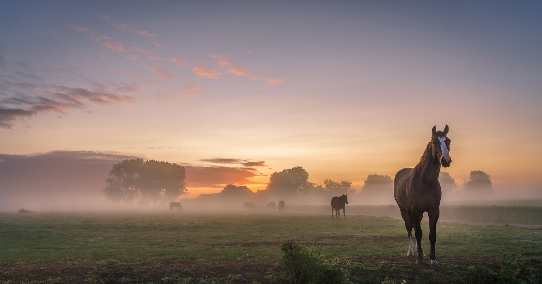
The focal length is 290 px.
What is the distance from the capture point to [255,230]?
2408 cm

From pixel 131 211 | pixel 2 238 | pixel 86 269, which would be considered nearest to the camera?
pixel 86 269

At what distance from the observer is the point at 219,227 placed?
27219mm

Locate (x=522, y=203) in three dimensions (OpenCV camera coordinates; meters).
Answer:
(54.60, 13.37, 63.62)

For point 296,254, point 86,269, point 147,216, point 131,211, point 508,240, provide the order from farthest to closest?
point 131,211
point 147,216
point 508,240
point 86,269
point 296,254

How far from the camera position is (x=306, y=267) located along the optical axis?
787cm

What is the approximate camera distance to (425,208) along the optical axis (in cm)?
973

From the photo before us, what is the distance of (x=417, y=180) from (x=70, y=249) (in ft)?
56.2

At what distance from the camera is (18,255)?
13.6 meters

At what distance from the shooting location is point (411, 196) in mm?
10086

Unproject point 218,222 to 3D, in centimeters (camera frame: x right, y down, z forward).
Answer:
(-554, 861, 3117)

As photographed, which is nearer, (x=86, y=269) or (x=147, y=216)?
(x=86, y=269)

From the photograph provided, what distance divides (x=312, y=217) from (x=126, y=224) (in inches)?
871

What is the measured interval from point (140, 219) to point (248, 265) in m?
31.0

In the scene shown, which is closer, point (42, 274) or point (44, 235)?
point (42, 274)

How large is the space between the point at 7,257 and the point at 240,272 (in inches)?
449

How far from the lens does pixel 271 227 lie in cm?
2566

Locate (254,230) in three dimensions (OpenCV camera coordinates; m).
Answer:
(-1.39, 7.25, 24.08)

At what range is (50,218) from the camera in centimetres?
3700

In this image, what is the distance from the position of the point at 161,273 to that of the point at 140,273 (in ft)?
2.34

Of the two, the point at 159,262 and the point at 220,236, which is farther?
the point at 220,236

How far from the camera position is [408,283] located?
7.78m

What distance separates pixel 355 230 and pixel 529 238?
9.98m
